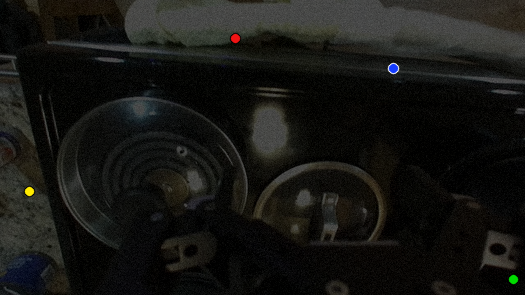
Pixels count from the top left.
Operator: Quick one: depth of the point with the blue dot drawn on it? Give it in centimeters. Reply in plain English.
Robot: The depth of the point with the blue dot drawn on it is 38.1 cm.
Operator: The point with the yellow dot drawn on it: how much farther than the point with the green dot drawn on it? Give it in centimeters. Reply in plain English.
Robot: The difference in camera distance, the point with the yellow dot drawn on it minus the point with the green dot drawn on it, is 31.7 cm.
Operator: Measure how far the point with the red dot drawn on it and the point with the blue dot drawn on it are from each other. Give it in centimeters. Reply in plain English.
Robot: The point with the blue dot drawn on it lies at a distance from the point with the red dot drawn on it of about 20.5 cm.
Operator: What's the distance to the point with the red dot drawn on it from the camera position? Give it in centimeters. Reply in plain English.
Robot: The point with the red dot drawn on it sits 38.5 cm from the camera.
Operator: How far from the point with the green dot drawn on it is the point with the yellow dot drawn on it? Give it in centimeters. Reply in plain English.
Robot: The 3D distance between the point with the yellow dot drawn on it and the point with the green dot drawn on it comes to 53.0 cm.
